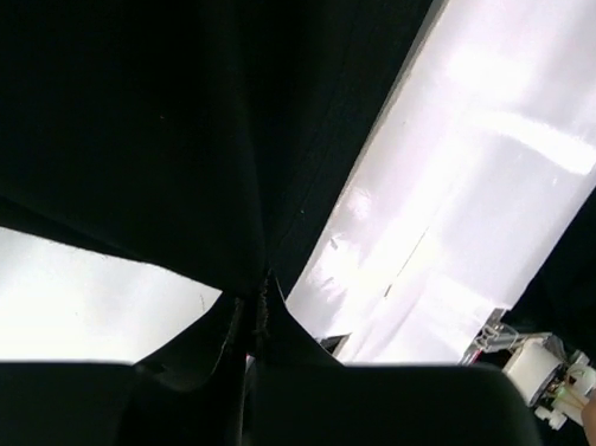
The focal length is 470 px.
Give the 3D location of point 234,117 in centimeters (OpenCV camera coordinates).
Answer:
(-3.3, -5.4, 23.6)

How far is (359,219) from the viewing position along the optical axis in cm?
36.3

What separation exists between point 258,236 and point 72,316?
0.374ft

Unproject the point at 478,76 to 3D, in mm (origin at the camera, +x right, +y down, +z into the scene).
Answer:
(142, -116, 373)

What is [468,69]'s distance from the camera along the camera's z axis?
0.360 meters

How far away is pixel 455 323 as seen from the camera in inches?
25.43

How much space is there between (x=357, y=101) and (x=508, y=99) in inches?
8.36

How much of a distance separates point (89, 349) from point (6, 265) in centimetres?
7.7

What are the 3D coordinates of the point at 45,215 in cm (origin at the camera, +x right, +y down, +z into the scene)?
(-11.2, -0.3, 20.0)

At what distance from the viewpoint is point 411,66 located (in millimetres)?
314

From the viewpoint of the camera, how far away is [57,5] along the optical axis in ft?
0.546

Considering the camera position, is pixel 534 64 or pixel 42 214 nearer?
pixel 42 214

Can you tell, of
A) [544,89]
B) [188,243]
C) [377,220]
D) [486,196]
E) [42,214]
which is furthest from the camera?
[486,196]

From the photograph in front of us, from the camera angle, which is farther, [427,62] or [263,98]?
[427,62]

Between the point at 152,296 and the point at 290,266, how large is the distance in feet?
0.329

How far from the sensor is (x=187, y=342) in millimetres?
87

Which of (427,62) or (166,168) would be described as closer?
(166,168)

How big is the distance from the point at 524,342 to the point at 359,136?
2.397 ft

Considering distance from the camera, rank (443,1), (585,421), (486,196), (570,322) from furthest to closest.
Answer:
(570,322), (585,421), (486,196), (443,1)

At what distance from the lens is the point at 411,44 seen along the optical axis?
300 millimetres

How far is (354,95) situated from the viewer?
0.282m

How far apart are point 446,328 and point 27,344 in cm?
52.9

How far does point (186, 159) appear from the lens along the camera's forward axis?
0.750 feet
